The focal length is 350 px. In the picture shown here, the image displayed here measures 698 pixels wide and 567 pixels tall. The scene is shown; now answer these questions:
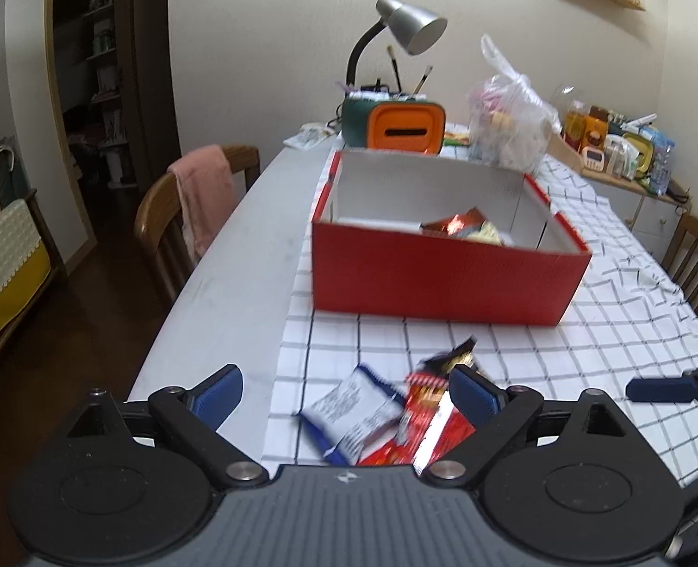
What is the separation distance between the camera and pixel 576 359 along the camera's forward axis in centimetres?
31.4

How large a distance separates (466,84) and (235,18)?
772 millimetres

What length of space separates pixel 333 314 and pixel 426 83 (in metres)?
0.932

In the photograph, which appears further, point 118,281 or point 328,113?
point 118,281

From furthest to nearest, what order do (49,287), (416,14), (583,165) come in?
1. (49,287)
2. (583,165)
3. (416,14)

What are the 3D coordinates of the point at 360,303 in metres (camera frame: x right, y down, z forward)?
(0.011, 0.020, 0.350)

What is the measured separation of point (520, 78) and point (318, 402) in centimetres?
72.9

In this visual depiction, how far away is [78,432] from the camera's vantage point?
6.1 centimetres

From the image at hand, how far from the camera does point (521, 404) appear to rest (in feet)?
0.279

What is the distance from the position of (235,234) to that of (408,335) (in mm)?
292

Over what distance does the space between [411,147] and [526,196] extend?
315mm

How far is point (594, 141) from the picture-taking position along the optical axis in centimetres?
78.7

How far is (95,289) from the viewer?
1.467 meters

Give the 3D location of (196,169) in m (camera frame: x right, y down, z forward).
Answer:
(-0.317, -0.238, 0.646)

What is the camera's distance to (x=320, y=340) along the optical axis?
33.0cm

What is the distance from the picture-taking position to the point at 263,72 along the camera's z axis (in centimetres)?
94.1

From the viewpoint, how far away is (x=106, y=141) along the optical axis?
2.303 metres

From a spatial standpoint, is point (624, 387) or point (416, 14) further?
point (416, 14)

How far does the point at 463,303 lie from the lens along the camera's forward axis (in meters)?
0.335

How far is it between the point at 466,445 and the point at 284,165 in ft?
2.342

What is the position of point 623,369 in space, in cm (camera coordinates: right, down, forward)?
(31.6, 9.8, 29.8)

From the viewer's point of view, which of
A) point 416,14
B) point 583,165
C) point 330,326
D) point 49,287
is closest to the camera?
point 330,326

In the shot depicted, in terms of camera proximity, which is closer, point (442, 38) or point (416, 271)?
point (416, 271)
